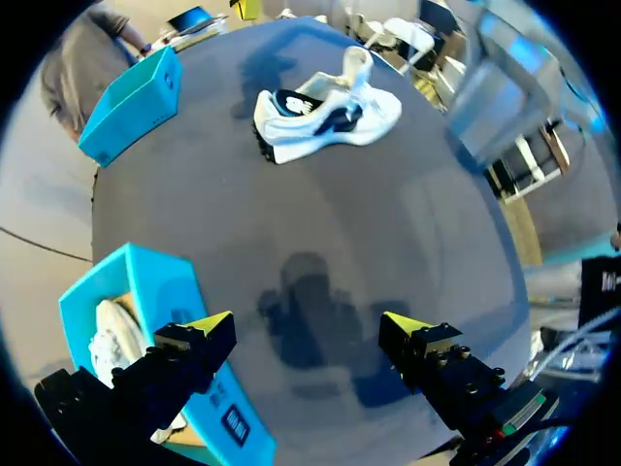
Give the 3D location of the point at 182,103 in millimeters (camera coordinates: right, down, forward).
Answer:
(-350, -372, 398)

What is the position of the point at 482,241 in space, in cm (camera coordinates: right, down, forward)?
(34.9, 0.7, 30.3)

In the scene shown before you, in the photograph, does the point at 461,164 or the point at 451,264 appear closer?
the point at 451,264

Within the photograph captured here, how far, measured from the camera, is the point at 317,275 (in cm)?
29.3

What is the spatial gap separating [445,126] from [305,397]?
2.097 feet

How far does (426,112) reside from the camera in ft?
1.249

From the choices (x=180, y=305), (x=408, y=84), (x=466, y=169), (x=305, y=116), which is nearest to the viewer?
(x=180, y=305)

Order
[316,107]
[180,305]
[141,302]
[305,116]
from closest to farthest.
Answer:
[141,302] → [180,305] → [305,116] → [316,107]

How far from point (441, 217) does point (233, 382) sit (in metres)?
0.442

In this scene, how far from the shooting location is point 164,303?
188 mm

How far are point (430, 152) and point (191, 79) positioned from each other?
0.724 meters

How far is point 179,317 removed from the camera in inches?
8.08

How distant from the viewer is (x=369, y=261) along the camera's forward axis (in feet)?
0.976

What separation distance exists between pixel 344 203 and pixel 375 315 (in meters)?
0.179

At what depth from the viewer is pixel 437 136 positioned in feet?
1.183

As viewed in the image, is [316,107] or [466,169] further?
[466,169]

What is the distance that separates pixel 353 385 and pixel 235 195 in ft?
1.191

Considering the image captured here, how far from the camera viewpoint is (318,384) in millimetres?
253

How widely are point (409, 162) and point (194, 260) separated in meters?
0.423

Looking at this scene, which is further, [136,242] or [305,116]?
[136,242]

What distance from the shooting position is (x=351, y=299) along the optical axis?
28.5cm

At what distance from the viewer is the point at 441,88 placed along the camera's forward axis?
1.352 m

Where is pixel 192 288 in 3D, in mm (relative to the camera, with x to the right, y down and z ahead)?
(-176, 77, 268)
